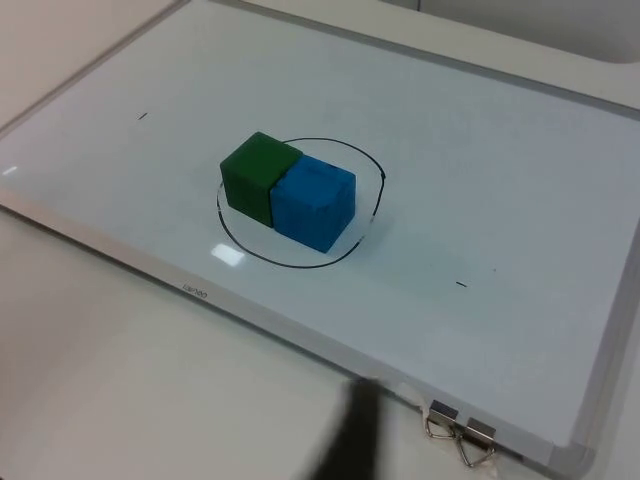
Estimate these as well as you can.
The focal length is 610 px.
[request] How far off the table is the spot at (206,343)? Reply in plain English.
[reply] Relative to the table, the height of the spot at (206,343) is 0.0 centimetres.
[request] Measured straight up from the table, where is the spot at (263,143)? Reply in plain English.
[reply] Measured up from the table, the spot at (263,143) is at 5.5 centimetres.
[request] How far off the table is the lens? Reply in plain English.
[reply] The camera is 37.7 centimetres above the table.
